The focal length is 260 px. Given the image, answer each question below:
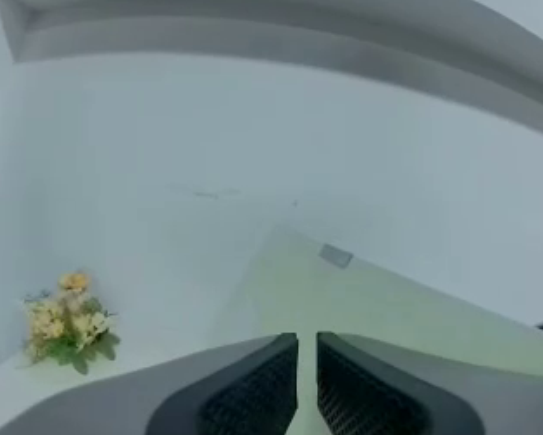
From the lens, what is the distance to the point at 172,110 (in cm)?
48.9

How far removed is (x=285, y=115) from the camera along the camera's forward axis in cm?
49.2

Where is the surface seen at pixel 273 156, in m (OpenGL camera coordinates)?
(0.002, 0.117, -0.498)

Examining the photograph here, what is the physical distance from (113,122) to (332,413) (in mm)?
597

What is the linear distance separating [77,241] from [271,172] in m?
0.438

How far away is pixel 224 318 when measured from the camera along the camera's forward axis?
0.516 m

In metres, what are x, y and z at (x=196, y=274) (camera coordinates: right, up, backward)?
(-0.147, -0.113, -0.510)

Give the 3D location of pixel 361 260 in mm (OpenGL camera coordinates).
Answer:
(183, -91, -511)

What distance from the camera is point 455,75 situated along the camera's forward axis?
19.12 inches

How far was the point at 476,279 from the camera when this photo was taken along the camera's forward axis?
517 mm

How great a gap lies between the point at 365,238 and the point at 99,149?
577mm

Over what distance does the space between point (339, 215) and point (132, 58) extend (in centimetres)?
55.1

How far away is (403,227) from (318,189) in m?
0.201

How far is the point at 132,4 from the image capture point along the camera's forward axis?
0.467 m

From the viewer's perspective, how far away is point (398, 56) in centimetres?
48.3

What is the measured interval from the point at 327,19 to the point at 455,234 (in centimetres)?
56.8

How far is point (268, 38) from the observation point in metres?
0.480

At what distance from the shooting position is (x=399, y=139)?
1.628ft
